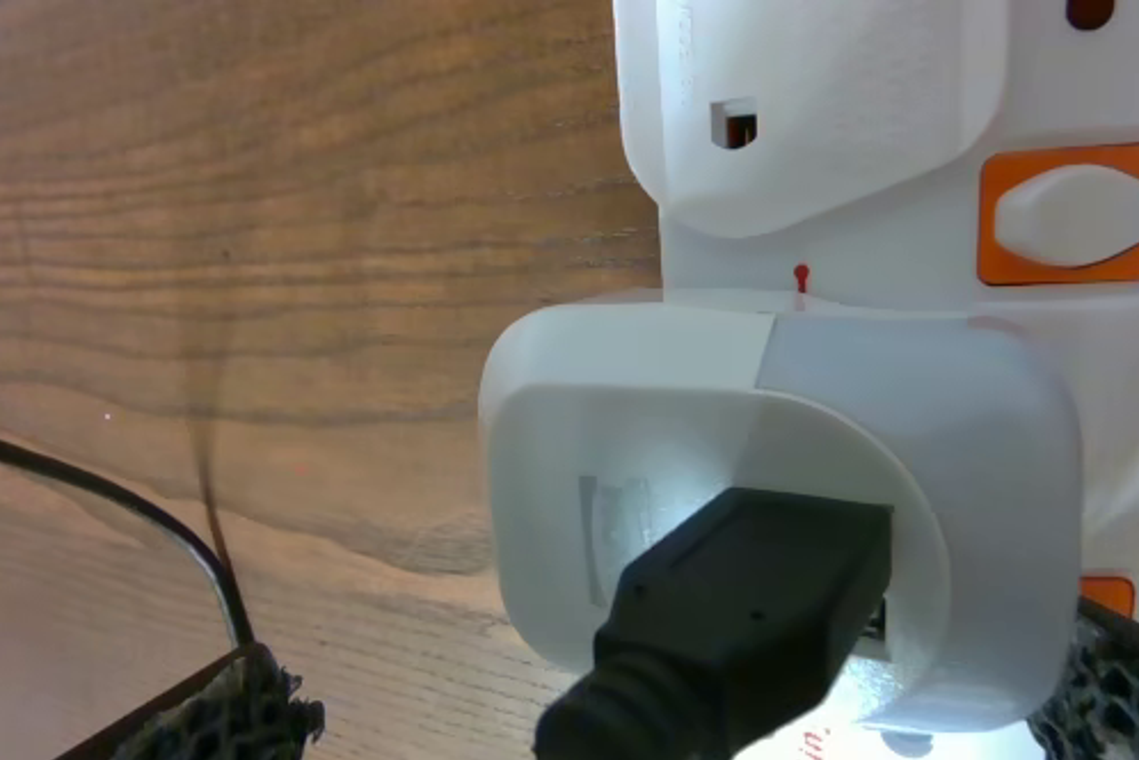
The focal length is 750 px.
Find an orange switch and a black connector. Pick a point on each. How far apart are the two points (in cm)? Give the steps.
Orange switch: pixel (1078, 211), depth ≈ 8.5 cm
Black connector: pixel (742, 600), depth ≈ 5.1 cm
Gap across the image ≈ 5.7 cm
Depth gap = 8.5 − 5.1 = 3.4 cm
Total distance = √(gap across the image² + depth gap²) = √(5.7² + 3.4²) = 6.6 cm
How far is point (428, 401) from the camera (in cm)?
16.9
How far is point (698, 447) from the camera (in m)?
0.07
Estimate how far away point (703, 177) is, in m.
0.10
